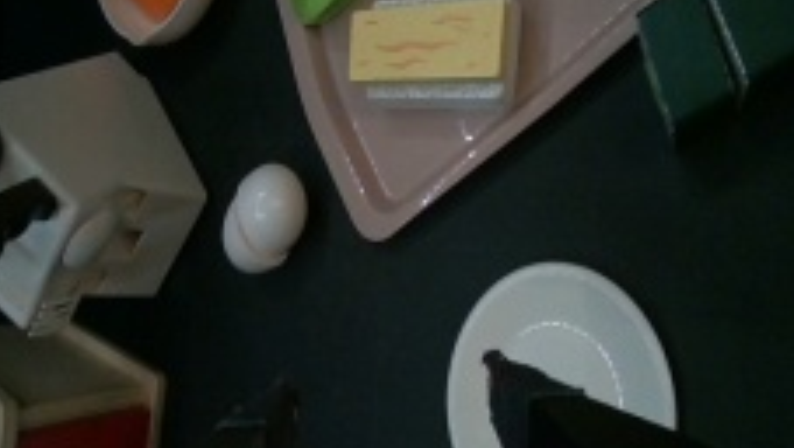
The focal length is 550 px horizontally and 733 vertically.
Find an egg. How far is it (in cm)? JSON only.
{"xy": [267, 215], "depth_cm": 30.1}
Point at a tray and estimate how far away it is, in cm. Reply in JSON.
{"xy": [596, 15], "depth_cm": 26.7}
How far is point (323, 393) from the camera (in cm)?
32.9
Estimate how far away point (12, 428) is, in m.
0.29
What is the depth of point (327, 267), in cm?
32.9
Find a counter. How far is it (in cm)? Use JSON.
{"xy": [351, 330], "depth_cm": 32.2}
